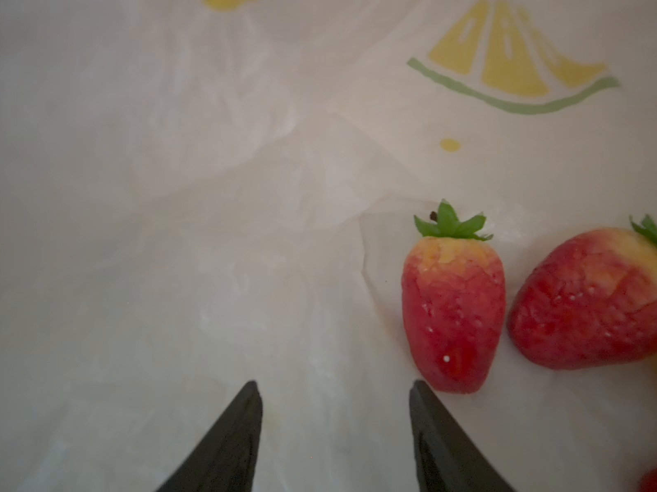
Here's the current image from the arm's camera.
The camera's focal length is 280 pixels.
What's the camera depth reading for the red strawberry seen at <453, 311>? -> 5.0 inches
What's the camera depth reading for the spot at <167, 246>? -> 9.7 inches
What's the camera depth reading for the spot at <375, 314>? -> 6.8 inches
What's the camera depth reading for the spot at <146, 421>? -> 7.0 inches
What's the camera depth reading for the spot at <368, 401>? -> 5.9 inches
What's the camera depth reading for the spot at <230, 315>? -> 7.8 inches
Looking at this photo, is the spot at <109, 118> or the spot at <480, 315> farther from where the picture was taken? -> The spot at <109, 118>
